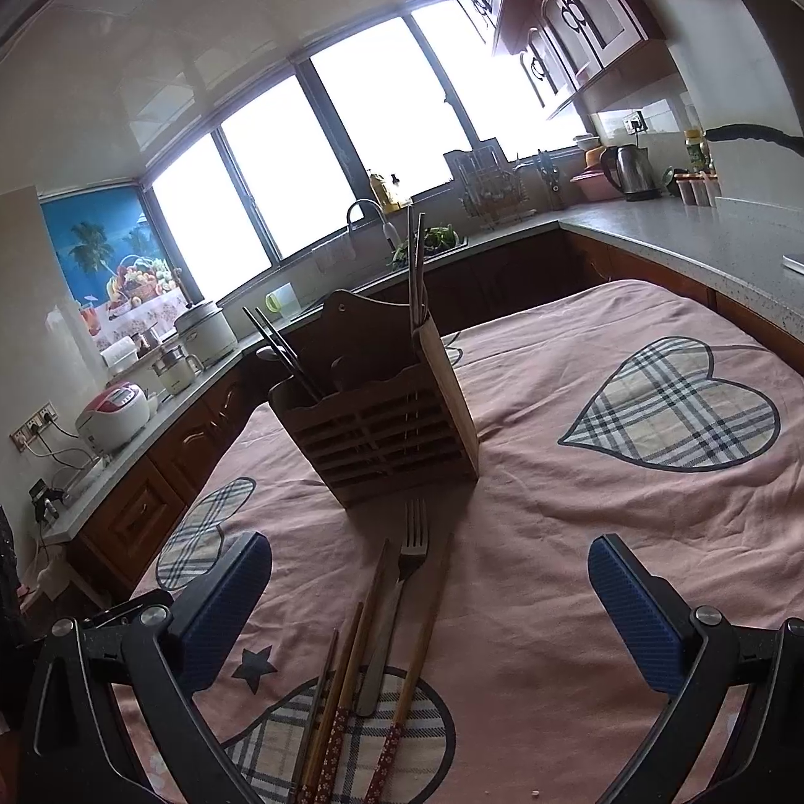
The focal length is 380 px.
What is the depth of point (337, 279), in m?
1.87
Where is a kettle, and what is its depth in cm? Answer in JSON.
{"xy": [630, 160], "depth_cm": 99.0}
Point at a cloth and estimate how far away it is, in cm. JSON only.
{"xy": [555, 668], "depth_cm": 16.4}
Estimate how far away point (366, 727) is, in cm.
17.2
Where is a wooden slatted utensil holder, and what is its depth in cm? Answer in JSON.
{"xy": [393, 425], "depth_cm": 31.0}
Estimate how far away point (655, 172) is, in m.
1.04
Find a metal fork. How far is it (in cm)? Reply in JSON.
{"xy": [414, 548], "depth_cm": 28.7}
